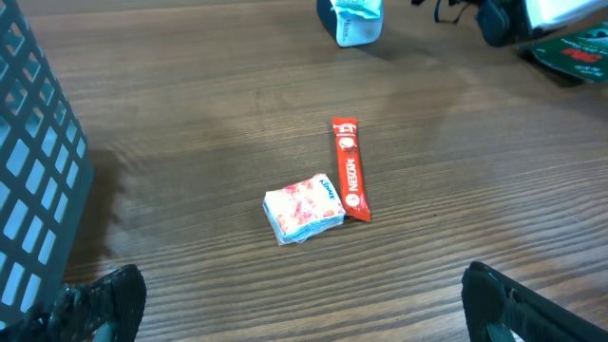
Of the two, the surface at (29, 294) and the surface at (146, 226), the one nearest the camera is the surface at (29, 294).
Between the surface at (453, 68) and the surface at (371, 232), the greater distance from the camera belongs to the surface at (453, 68).
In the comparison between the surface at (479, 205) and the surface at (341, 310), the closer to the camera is the surface at (341, 310).
